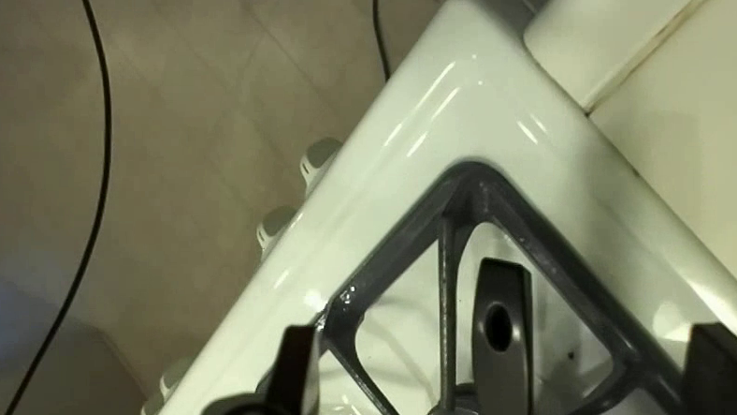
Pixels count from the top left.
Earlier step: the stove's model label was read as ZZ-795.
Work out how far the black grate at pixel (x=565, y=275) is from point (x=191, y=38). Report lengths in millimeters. 1643 mm
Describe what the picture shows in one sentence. A tilted view from above shows the corner of a white stove with a dark burner grate, knobs along its front edge, a tan floor with a black cable, and dark gripper parts at the bottom.
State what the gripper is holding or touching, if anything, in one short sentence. The gripper doesn't appear to be holding anything.
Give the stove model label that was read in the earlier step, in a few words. ZZ-795
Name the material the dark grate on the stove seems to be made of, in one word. Metal
